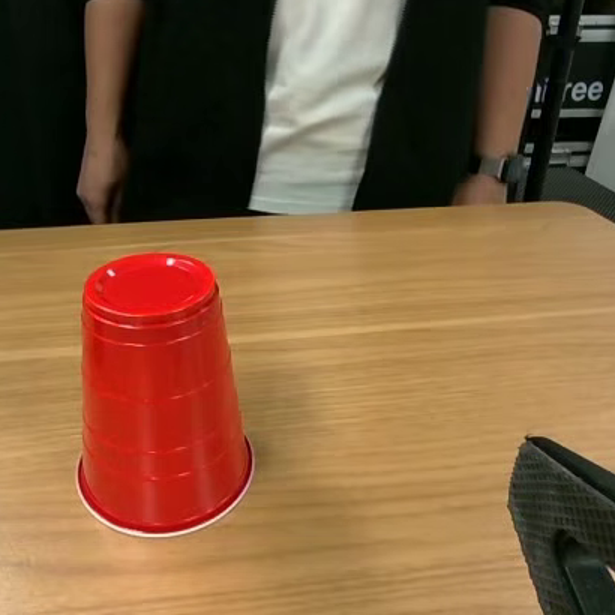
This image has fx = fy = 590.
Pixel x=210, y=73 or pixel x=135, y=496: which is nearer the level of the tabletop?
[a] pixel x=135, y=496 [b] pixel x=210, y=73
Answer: a
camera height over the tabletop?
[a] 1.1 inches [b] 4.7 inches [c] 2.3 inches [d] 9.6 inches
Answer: d
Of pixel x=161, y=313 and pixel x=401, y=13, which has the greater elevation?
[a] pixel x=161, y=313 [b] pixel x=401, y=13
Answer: b
